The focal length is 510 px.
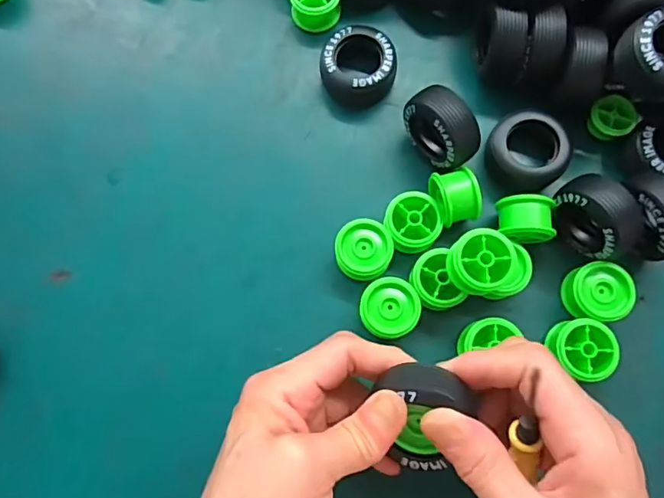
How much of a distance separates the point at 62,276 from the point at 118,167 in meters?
0.078

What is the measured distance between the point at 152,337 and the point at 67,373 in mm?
54

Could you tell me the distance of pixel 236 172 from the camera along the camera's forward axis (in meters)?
0.328

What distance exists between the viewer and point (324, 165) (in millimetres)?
338

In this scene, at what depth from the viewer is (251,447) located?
0.206 m

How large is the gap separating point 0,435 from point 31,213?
136 millimetres

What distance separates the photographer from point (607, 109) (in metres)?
0.328

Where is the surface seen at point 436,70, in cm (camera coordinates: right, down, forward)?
(7.2, -12.4, 34.8)

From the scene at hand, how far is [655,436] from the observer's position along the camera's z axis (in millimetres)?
294

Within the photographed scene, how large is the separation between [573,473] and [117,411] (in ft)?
0.809

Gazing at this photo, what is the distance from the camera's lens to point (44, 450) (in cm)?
29.9

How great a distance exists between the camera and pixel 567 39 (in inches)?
11.68

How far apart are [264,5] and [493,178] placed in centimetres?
20.2

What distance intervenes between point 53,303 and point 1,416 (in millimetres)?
71

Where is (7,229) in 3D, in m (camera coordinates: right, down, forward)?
(-0.210, -0.013, 0.327)

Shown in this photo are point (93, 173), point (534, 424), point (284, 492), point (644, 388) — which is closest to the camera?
point (284, 492)

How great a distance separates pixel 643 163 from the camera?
308 millimetres

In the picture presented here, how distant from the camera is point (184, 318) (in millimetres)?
314

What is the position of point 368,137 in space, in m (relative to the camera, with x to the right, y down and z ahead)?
(0.024, -0.076, 0.342)

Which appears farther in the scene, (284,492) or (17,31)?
(17,31)

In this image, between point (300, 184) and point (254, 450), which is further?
point (300, 184)

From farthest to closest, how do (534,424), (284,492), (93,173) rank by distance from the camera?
1. (93,173)
2. (534,424)
3. (284,492)

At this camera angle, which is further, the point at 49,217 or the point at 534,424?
the point at 49,217
